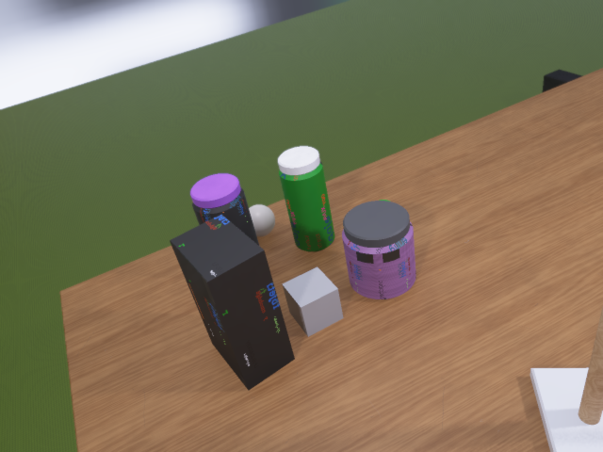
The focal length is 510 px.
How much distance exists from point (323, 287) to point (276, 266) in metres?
0.141

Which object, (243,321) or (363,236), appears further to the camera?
(363,236)

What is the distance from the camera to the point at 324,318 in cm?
61.8

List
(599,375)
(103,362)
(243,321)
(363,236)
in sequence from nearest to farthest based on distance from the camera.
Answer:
(599,375), (243,321), (363,236), (103,362)

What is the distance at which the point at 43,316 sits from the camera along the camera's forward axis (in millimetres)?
2056

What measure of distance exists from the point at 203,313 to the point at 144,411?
126 millimetres

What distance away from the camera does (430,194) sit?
81.5 cm

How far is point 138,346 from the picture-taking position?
658 millimetres

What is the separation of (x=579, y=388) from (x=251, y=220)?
427 mm

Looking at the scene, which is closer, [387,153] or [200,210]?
[200,210]

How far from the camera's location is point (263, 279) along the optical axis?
0.515 meters

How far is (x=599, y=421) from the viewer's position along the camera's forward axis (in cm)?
45.9

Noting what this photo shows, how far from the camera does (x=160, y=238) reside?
2361 millimetres

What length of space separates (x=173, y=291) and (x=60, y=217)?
87.95 inches

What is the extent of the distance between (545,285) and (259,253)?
14.13 inches

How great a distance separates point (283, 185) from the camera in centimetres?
69.3

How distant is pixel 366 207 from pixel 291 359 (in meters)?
0.206

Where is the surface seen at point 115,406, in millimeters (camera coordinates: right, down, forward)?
(-213, 206, 587)

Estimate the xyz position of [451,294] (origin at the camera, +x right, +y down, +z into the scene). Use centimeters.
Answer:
(18.6, 8.4, 63.4)

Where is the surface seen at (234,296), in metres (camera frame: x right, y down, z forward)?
(-0.066, 0.069, 0.502)

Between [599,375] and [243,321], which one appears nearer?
[599,375]

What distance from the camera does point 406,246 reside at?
606mm

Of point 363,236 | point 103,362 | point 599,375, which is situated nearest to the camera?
point 599,375
